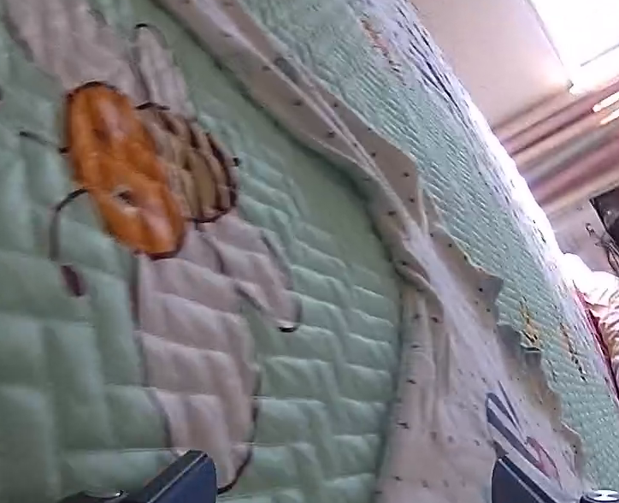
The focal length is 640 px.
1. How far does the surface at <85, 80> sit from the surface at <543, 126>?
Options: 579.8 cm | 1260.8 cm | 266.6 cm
266.6 cm
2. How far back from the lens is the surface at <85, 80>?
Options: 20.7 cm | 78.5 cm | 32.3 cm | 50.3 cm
20.7 cm
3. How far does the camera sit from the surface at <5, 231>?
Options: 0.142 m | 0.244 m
0.142 m
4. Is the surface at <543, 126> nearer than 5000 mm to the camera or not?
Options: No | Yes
Yes
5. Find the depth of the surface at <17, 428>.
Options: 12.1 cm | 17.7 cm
12.1 cm
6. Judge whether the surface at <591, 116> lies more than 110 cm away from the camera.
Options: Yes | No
Yes
